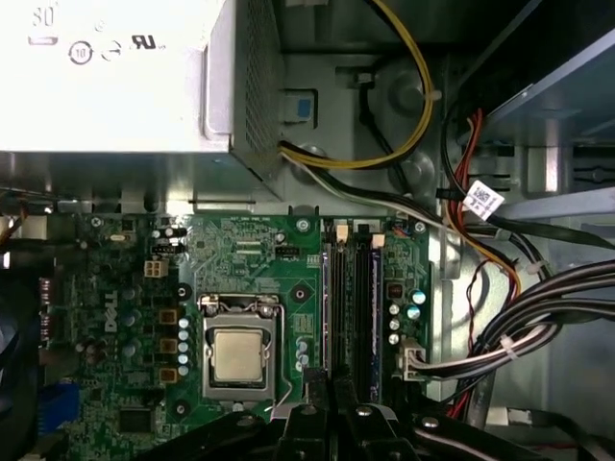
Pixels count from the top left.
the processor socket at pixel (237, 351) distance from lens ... 234mm.
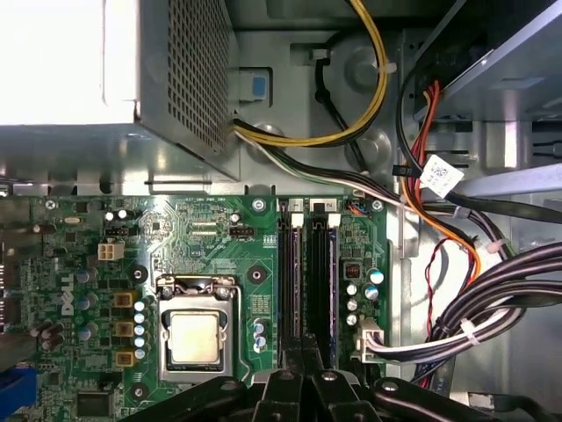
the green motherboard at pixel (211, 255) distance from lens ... 216mm.
